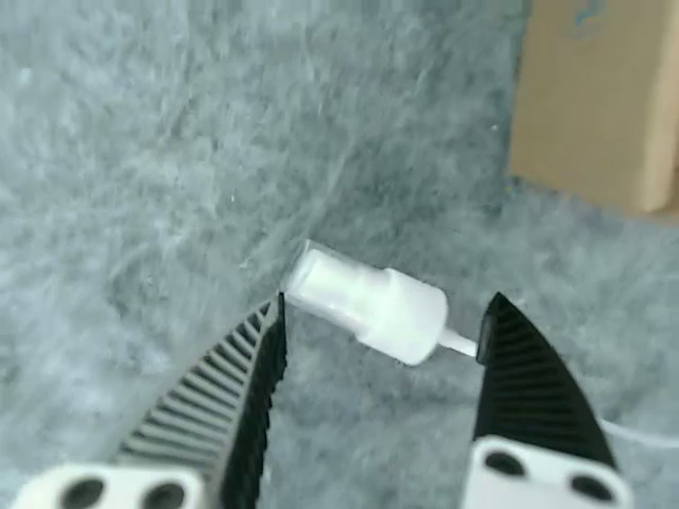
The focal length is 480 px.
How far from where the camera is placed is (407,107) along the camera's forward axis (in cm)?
12.6

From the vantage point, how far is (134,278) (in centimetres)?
13.0

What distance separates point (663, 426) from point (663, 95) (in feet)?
0.416

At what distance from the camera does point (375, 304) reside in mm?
115

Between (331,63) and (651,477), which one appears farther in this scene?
(651,477)

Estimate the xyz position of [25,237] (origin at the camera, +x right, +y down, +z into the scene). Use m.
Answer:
(-0.082, -0.005, 0.125)

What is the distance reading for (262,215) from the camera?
0.425 ft

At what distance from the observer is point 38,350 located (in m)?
0.133

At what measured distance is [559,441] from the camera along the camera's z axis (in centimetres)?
8.0

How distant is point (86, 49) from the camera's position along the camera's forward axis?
0.384ft

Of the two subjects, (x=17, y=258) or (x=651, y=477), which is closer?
(x=17, y=258)

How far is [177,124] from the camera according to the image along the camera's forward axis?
123 millimetres

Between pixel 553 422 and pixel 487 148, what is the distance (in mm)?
74

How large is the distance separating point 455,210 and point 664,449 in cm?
11.1

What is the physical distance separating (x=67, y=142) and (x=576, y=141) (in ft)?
0.389

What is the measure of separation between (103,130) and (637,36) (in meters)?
0.117

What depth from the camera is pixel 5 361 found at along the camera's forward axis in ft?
0.436

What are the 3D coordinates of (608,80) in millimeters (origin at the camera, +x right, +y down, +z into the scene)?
(48, -31, 86)

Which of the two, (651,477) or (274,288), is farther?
(651,477)

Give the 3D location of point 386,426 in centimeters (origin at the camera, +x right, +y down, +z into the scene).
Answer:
(1.5, 5.3, 14.9)

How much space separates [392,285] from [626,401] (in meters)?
0.096
